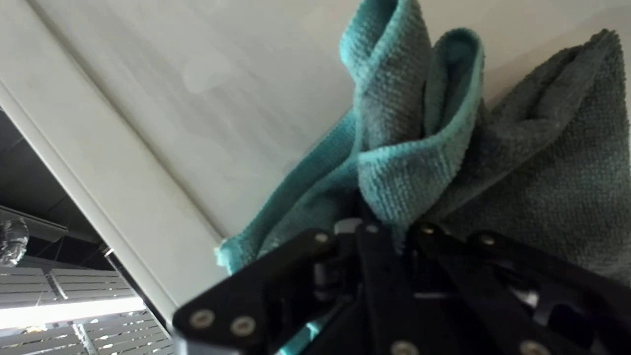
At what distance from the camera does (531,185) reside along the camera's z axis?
0.476 ft

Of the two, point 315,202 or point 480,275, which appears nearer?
point 480,275

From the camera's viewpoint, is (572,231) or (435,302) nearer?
(435,302)

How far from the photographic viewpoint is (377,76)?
0.125m

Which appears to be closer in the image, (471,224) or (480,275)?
(480,275)

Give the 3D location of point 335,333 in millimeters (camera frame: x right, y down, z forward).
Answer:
(5, 35, 82)

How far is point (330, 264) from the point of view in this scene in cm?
11.8

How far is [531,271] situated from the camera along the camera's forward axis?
0.353ft

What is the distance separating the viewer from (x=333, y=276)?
12.2 cm

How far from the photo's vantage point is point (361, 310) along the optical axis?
0.089 metres

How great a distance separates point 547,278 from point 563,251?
54 mm

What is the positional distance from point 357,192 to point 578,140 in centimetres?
8.7

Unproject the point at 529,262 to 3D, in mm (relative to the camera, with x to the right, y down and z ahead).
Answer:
(65, 26, 110)

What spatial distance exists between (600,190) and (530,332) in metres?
0.100

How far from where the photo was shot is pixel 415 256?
0.125 metres

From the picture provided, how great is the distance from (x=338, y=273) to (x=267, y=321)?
0.039 metres

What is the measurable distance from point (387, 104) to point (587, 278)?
79 mm

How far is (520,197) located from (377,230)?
65mm

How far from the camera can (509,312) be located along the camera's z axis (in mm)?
79

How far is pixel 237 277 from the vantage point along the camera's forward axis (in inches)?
3.84

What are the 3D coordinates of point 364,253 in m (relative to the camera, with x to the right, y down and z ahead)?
(0.014, 0.022, 0.106)
